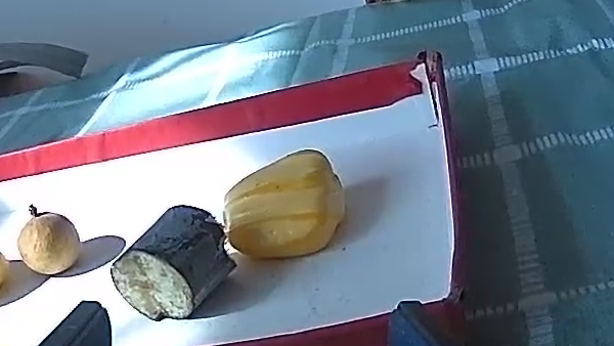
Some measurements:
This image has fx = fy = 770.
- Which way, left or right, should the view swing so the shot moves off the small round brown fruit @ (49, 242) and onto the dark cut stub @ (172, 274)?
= right
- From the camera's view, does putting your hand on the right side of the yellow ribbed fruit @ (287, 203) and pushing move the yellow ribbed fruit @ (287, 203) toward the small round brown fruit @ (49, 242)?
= yes
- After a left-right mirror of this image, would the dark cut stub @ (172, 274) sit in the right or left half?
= right
